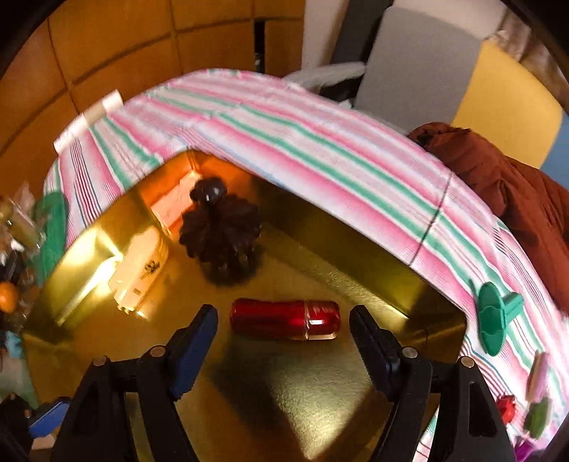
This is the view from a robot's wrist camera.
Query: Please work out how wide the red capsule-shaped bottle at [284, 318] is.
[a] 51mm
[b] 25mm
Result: [b] 25mm
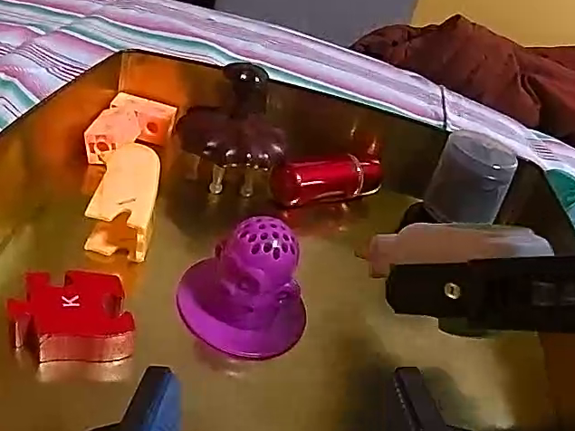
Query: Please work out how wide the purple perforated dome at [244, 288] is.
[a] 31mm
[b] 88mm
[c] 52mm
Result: [c] 52mm
